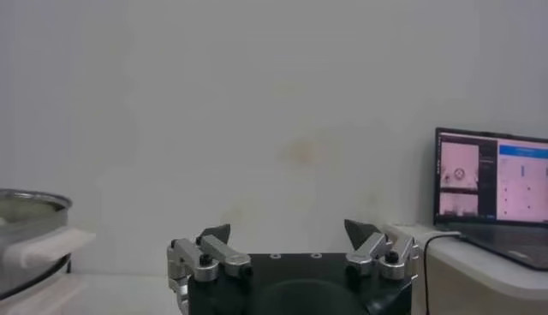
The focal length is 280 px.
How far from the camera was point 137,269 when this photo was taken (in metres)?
0.65

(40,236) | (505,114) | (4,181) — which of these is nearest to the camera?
(40,236)

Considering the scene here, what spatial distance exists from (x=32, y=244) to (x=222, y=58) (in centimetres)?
51.7

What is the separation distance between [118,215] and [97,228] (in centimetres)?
5.6

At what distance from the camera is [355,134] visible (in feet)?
2.33

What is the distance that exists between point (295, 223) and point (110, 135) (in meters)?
0.49

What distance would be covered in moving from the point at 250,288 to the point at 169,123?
1.950ft

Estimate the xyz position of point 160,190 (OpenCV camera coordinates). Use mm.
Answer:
(-271, 65, 659)

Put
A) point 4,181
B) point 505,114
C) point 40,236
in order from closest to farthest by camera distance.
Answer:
point 40,236
point 4,181
point 505,114

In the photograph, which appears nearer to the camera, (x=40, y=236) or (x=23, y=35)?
(x=40, y=236)

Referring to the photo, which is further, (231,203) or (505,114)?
(505,114)

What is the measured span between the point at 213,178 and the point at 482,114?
0.73m

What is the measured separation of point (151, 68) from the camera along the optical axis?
653 millimetres

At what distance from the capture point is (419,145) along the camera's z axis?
73.5 cm

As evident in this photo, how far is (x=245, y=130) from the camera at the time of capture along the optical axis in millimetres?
676

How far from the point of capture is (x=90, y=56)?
64.3 centimetres

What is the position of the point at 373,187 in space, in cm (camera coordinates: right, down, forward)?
(25.0, 6.4, 72.2)

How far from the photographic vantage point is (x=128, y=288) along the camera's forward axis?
58.6 centimetres

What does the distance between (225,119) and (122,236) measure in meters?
0.36

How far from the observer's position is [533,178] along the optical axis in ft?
2.40

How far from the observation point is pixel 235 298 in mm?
130

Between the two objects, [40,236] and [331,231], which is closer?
[40,236]

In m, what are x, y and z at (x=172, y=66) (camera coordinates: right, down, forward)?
(-0.242, -0.225, 0.656)
